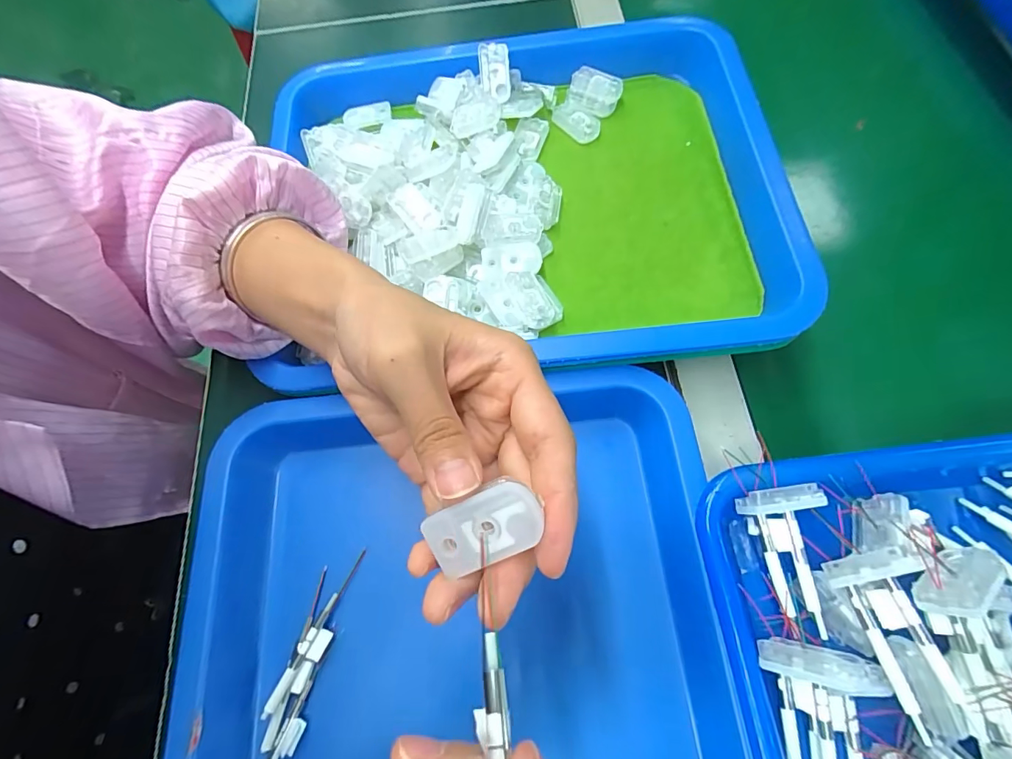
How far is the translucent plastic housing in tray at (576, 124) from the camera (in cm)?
33.8
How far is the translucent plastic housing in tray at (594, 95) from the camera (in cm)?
34.0
